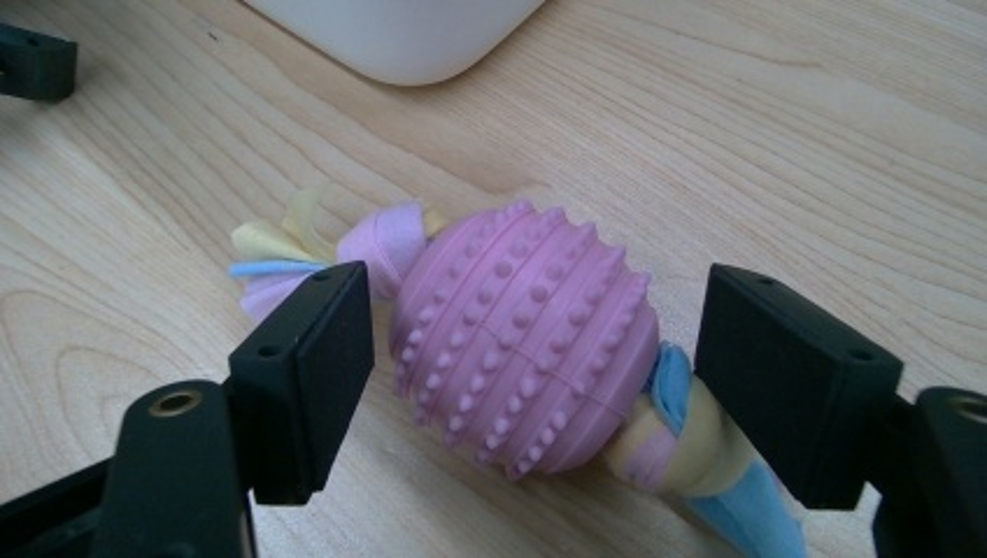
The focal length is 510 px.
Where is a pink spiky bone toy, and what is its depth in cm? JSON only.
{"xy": [529, 352], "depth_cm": 8.0}
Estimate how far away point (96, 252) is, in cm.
15.6
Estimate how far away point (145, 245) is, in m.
0.156
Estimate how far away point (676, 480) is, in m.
0.085
